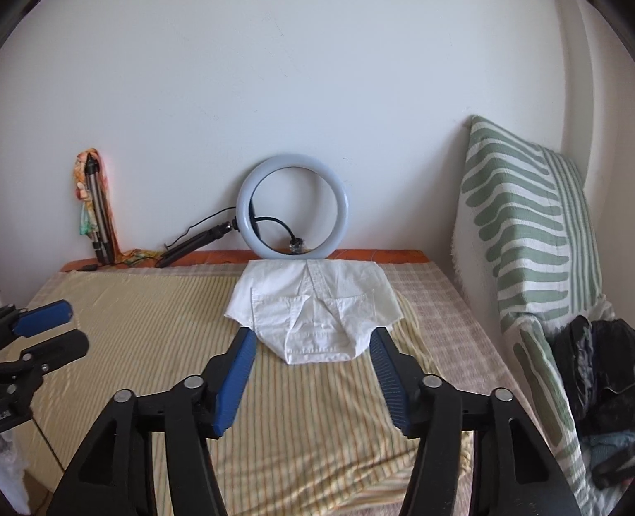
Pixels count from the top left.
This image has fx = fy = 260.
**Question:** How far away from the viewer does point column 493, row 192 sit, in mm?
**Answer:** 471 millimeters.

**Question:** Camera distance of point column 305, row 427, in mm?
**Answer:** 262 millimeters.

**Question:** Depth comparison between point column 319, row 354 and point column 461, row 233: which is farther?
**Answer:** Point column 461, row 233.

**Question:** Quick check: how far is point column 461, row 233 from point column 493, row 192, in mm?
**Answer:** 134 millimeters.

**Question:** Say whether point column 243, row 476 is located less than 400 millimeters from the camera that shot this.
**Answer:** Yes.

**Question:** Let me know the depth of point column 341, row 209. [mm]
**Answer:** 539 millimeters.

